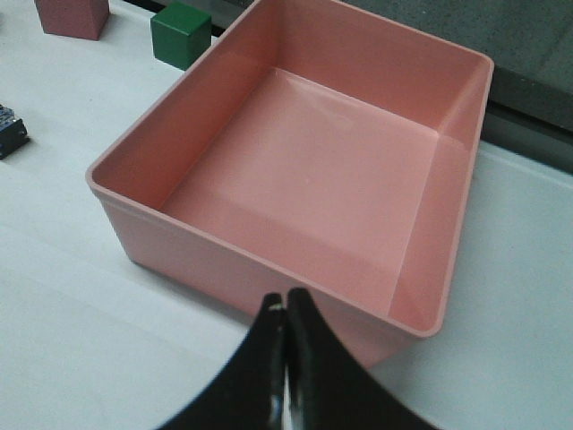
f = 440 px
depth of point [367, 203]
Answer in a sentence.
Point [367, 203] appears at a camera distance of 43.3 centimetres.
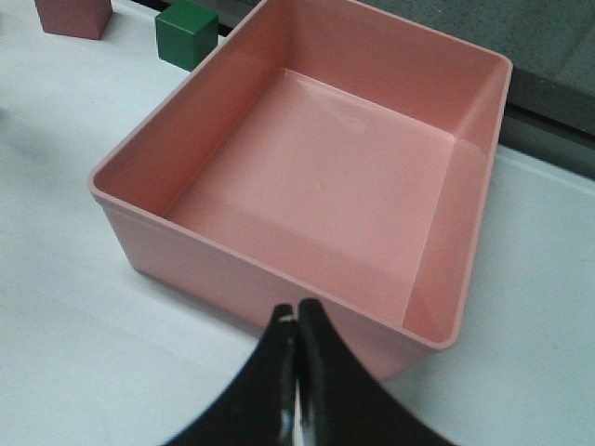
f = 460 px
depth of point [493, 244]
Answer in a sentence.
Point [493, 244] appears at a camera distance of 43.4 centimetres.
